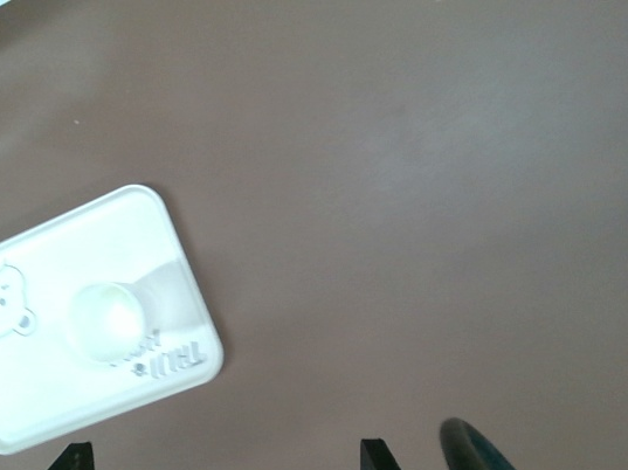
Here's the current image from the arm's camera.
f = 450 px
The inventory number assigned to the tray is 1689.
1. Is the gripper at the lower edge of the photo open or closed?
It is open
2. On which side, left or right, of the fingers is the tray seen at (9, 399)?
left
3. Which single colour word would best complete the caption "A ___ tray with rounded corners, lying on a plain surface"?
White
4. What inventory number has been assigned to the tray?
Inventory number 1689
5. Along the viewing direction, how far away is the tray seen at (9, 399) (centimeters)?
roughly 51.4 centimeters
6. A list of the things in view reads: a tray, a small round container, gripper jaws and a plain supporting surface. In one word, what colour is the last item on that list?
Brown
